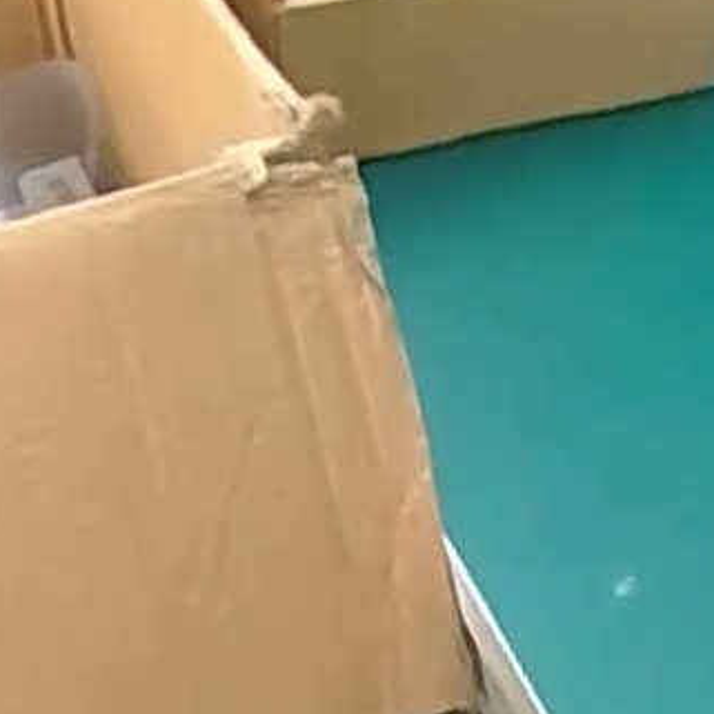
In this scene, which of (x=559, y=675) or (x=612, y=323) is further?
(x=559, y=675)

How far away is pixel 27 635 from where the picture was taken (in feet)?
1.432

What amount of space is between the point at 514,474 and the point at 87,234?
404 millimetres

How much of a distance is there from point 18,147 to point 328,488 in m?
0.381

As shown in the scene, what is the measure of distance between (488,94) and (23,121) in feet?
0.905

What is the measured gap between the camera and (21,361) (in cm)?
39.5

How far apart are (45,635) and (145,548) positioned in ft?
0.111

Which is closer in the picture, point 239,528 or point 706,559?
point 239,528

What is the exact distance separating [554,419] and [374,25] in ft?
0.864

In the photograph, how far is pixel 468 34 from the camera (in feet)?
1.808

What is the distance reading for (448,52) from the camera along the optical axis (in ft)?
1.820

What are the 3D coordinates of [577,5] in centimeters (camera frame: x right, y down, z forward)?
(7.9, -12.6, 55.6)

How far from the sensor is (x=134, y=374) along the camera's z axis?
417mm

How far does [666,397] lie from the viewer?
0.737 meters

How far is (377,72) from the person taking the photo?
55.4 centimetres

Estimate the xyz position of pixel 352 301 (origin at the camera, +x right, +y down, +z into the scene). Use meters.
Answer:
(-0.001, -0.015, 0.435)

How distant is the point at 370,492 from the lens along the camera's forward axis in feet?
1.487

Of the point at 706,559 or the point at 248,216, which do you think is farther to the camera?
the point at 706,559

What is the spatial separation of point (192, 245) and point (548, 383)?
1.127 feet

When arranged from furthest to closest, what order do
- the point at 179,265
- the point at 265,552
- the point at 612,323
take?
the point at 612,323 > the point at 265,552 > the point at 179,265

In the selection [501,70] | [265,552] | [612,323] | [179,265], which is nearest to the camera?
[179,265]

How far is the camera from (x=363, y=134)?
58.3 centimetres

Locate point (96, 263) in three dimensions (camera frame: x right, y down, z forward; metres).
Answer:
(-0.064, -0.024, 0.400)
